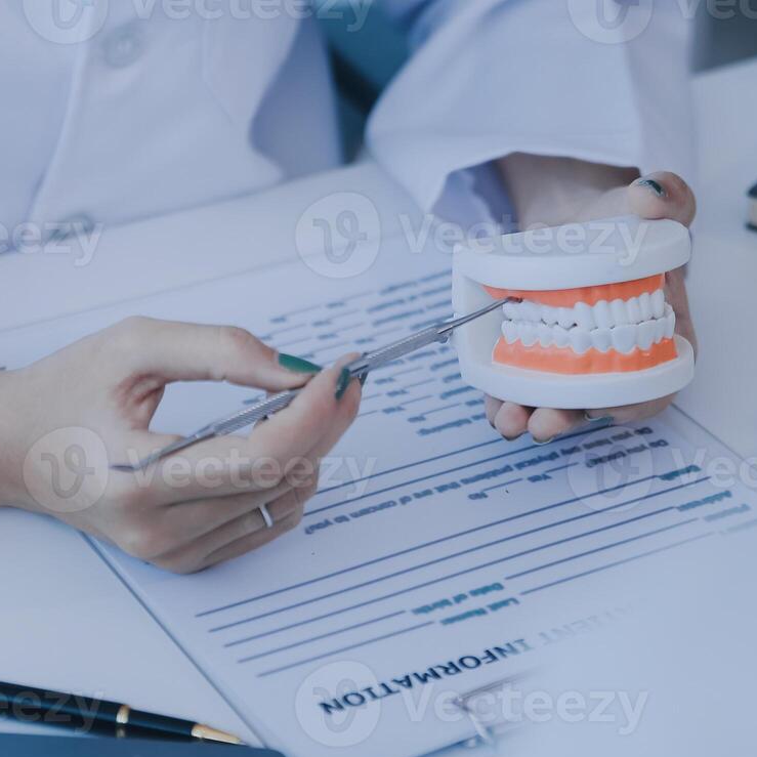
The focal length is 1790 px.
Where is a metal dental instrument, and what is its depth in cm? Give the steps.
Pixel: (289, 396)
Edges: (111, 468), (514, 297)
Apparent size = √((514 - 111)² + (468 - 297)²) = 438 px
True size ≈ 12.9 cm
Depth = focal length × true size / apparent size = 1790 × 12.9 / 438 = 52.7 cm
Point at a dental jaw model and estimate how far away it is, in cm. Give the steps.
Pixel: (575, 313)
Edges: (457, 313), (671, 310)
Apparent size = √((671 - 457)² + (313 - 310)²) = 214 px
True size ≈ 6.5 cm
Depth = focal length × true size / apparent size = 1790 × 6.5 / 214 = 54.4 cm
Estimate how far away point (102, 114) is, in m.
0.656
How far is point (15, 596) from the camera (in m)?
0.536
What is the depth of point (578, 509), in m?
0.563
